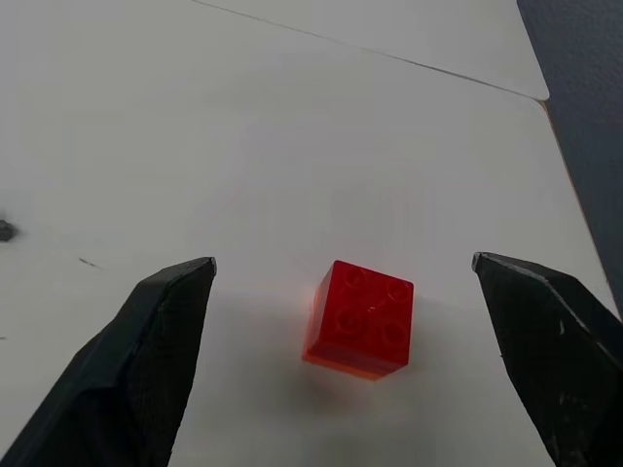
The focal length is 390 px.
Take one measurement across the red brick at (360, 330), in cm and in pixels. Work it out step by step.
Real size ≈ 3.6 cm
Opposite edges: (349, 373), (377, 273)
Apparent size = √((377 - 349)² + (373 - 273)²) = 104 px
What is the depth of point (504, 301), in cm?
8.7
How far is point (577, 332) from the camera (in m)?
0.063
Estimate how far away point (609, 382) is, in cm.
5.8
